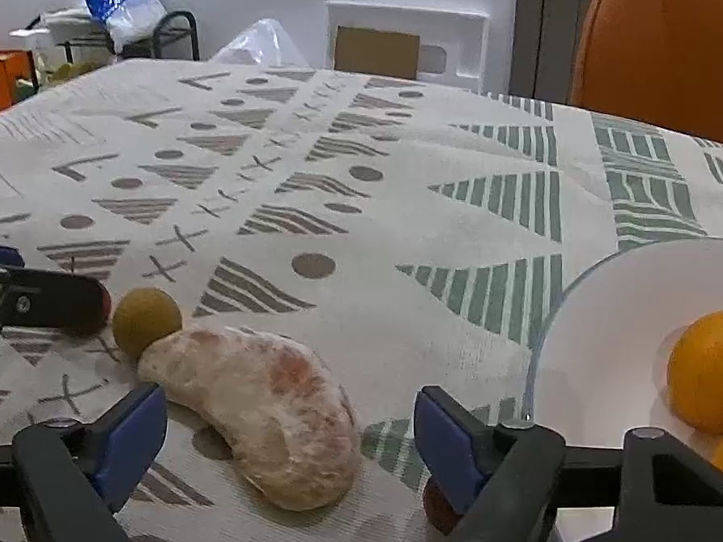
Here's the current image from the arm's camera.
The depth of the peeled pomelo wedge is 18.8 centimeters.
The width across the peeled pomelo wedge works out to 4.2 centimeters.
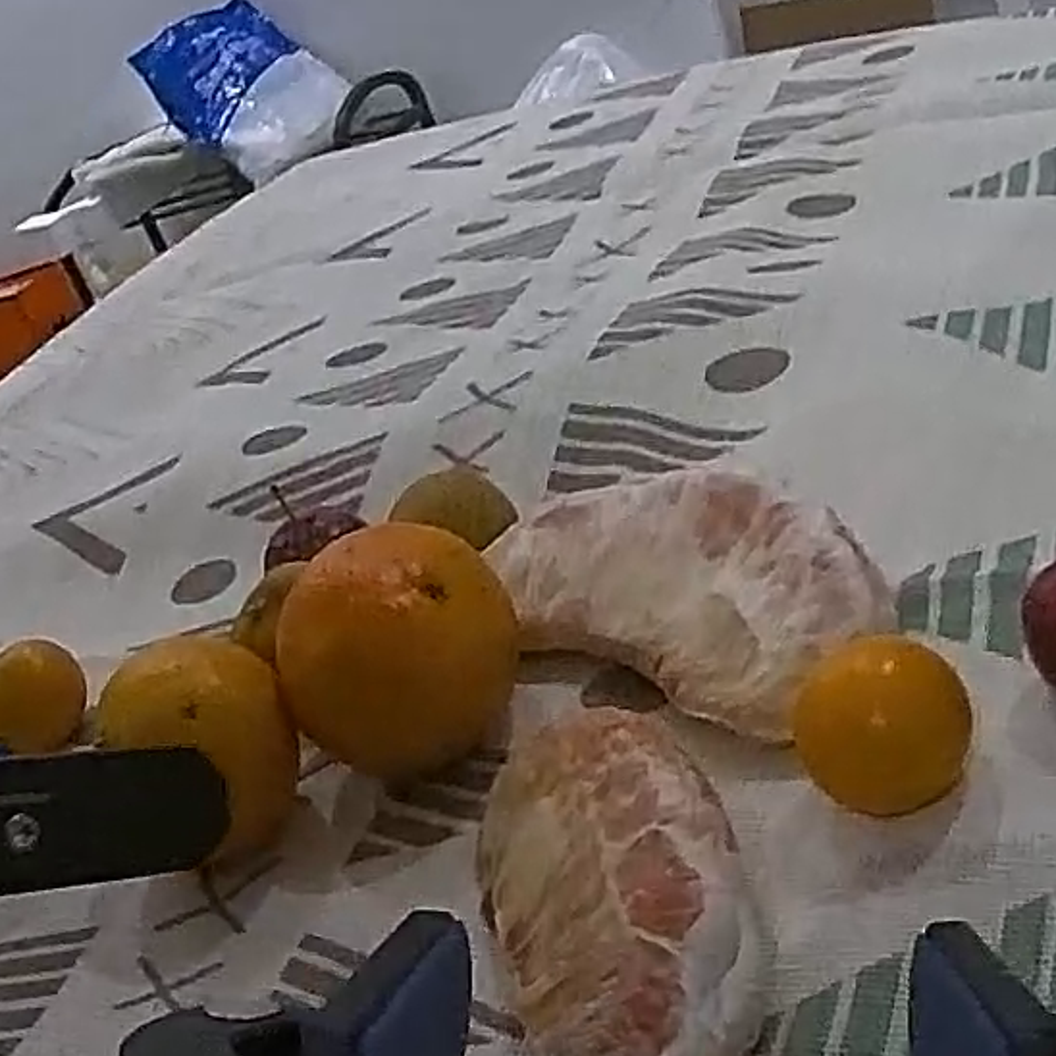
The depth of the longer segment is 24.2 centimeters.
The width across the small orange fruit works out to 2.6 centimeters.
